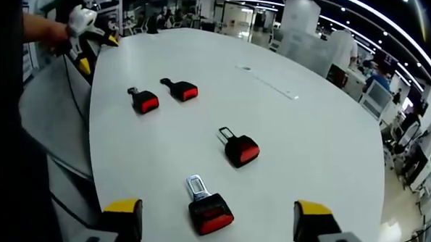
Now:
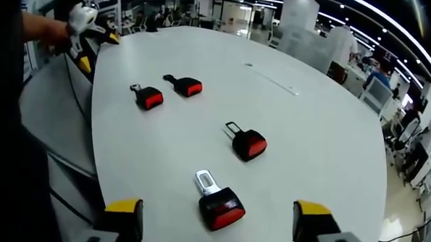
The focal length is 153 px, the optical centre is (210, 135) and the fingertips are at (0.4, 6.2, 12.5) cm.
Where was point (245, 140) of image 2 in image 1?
[238, 146]
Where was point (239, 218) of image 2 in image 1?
[228, 224]
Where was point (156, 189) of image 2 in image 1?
[149, 192]
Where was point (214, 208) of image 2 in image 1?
[203, 214]
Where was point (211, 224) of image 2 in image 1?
[199, 229]
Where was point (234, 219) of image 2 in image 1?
[222, 225]
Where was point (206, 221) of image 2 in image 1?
[195, 225]
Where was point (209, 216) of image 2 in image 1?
[198, 221]
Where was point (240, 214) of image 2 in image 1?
[228, 220]
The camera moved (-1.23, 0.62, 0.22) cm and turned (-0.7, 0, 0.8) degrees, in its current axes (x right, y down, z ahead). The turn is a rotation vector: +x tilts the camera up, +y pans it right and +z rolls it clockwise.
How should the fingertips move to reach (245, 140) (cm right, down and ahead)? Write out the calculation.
Same point in image 1: (238, 146)
Lens distortion: small
Corrected for the turn = (238, 146) rotated by (0.7, 0, -0.8) degrees = (238, 144)
Parallax in x = 238 - 245 = -7 px, too small to triangulate
Depth: about 25.2 cm
Right of the camera = (x - centre x) * depth / focal length = (245 - 210) * 25.2 / 153 = 5.8 cm
Down from the camera = (y - centre y) * depth / focal length = (140 - 135) * 25.2 / 153 = 0.8 cm
From the fingertips = (right, down, depth) - fingertips = (5.8, 0.8, 25.2) - (0.4, 6.2, 12.5) = (5.4, -5.4, 12.7) cm
Between the fingers? no
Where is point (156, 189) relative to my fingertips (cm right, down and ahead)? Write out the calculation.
Same point in image 1: (149, 192)
Lens distortion: too large to triangulate
Depth: about 20.8 cm
Right of the camera: about -8.1 cm
Down from the camera: about 8.1 cm
From the fingertips = (right, down, depth) - fingertips = (-8.1, 8.1, 20.8) - (0.4, 6.2, 12.5) = (-8.5, 1.9, 8.3) cm
Between the fingers? no
